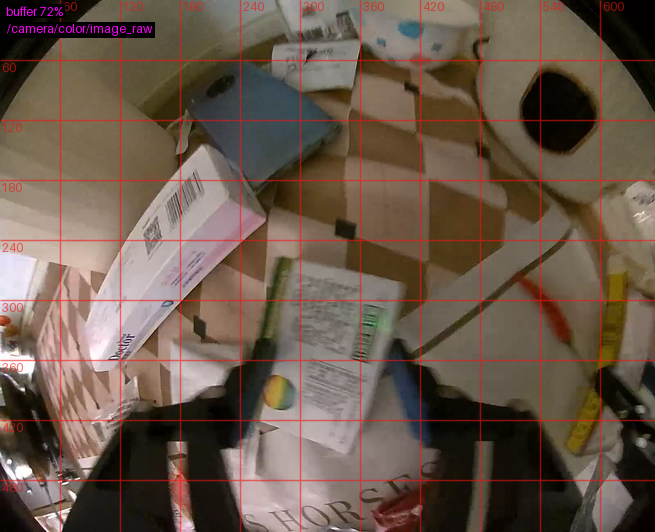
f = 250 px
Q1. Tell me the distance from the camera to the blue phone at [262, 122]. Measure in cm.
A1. approx. 15.7 centimeters

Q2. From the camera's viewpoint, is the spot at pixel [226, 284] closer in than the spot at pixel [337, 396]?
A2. no

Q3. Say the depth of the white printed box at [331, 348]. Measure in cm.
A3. approx. 11.9 centimeters

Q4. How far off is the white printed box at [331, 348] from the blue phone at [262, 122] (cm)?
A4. approx. 16.5 centimeters

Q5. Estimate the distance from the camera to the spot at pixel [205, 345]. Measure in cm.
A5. approx. 15.9 centimeters

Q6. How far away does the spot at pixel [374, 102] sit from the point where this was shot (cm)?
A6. approx. 16.1 centimeters

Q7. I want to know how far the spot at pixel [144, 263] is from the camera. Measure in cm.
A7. approx. 13.3 centimeters

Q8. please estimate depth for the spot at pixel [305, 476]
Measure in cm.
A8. approx. 13.9 centimeters

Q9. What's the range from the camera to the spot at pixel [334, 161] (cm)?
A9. approx. 16.0 centimeters

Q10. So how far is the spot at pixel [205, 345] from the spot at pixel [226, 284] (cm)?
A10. approx. 4.8 centimeters

